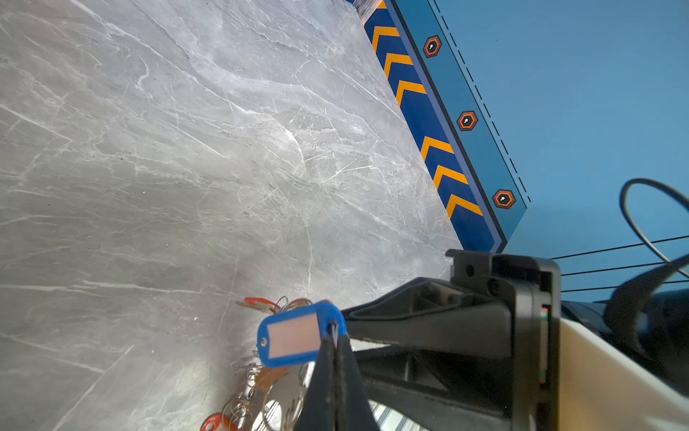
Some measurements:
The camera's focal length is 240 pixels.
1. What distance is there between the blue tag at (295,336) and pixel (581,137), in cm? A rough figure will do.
63 cm
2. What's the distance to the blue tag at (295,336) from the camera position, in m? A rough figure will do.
0.12 m
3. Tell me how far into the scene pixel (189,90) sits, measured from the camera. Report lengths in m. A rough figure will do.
0.29 m
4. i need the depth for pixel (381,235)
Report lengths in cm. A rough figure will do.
42 cm
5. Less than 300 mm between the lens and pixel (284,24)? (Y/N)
N
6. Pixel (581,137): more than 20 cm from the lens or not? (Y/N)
Y
